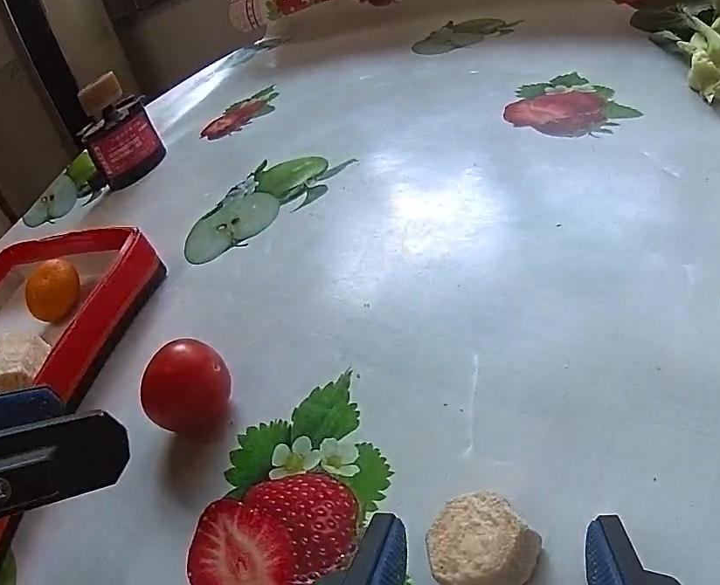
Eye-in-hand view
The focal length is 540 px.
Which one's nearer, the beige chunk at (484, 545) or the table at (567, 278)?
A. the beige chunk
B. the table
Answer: A
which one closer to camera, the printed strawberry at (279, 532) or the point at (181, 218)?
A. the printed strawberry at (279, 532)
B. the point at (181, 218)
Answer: A
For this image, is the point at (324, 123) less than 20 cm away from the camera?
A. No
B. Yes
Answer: A
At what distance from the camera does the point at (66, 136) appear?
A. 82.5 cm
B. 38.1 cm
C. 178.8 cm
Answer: C
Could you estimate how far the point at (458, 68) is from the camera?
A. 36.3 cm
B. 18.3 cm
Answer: A
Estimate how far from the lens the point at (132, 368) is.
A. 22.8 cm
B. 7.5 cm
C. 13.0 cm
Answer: A
